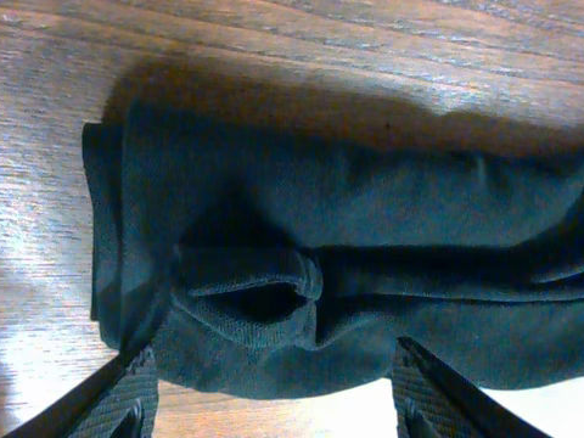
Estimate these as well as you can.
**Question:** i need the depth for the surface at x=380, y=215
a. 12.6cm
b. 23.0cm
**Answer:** a

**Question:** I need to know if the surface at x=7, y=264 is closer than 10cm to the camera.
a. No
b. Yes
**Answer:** a

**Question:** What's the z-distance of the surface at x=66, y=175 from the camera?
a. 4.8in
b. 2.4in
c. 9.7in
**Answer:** a

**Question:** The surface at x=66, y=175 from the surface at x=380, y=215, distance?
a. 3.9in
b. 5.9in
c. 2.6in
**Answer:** a

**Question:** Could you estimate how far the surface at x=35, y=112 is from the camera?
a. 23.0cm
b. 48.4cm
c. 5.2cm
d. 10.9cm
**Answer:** d

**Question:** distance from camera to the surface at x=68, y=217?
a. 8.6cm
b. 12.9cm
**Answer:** b

